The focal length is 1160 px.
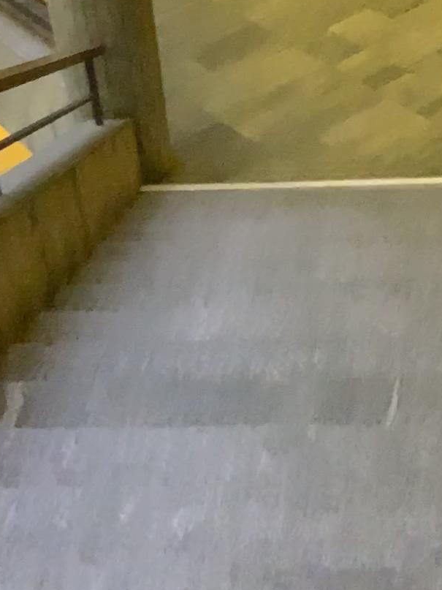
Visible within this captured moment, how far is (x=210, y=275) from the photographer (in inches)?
179

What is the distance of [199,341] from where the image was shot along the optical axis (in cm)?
382

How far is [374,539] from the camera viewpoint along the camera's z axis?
2.46 m

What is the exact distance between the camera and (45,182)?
442cm

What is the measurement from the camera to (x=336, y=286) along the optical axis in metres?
4.32

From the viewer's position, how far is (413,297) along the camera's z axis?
416cm

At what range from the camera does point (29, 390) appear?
346cm

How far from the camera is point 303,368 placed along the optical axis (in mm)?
3516

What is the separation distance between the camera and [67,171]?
185 inches
